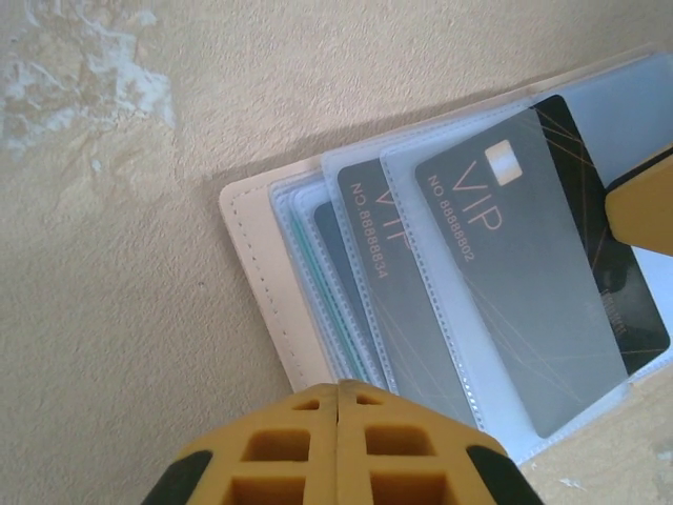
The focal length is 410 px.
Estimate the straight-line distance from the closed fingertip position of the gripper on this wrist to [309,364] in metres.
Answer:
0.020

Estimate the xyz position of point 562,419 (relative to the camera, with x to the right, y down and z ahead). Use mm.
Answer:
(68, 50, 119)

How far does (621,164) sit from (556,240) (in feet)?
0.122

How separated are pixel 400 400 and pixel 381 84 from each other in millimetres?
87

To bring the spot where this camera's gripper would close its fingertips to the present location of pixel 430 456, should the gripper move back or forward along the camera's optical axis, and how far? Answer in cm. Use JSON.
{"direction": "back", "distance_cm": 2.9}

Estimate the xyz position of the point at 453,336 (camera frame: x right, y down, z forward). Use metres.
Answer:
(0.033, 0.023, 0.111)

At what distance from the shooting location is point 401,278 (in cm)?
10.8

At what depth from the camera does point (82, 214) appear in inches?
3.92

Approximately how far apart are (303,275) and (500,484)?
2.64 inches

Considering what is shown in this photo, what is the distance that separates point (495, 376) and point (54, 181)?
12.5cm

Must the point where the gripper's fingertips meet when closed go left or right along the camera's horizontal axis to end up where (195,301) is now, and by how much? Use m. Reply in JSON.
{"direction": "left", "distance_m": 0.036}

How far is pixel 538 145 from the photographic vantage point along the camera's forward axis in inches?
4.70

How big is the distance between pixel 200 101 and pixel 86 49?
29 millimetres

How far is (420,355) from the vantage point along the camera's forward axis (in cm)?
10.9

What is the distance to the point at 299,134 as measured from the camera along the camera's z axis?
11.3 cm

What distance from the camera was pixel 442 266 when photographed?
0.111 meters

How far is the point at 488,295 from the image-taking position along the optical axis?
114 millimetres

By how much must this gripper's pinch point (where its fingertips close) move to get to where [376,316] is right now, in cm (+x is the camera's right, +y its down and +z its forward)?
(1.1, -1.7, 1.4)

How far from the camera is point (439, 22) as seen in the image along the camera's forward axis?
0.125m

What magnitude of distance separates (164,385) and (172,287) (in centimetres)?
2.5

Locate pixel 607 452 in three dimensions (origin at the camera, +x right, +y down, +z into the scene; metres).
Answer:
(0.093, 0.068, 0.137)

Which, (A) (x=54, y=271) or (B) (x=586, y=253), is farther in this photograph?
(B) (x=586, y=253)

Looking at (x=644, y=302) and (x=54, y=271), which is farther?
(x=644, y=302)

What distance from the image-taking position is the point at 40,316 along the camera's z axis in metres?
0.097

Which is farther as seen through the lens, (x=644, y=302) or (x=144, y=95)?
(x=644, y=302)
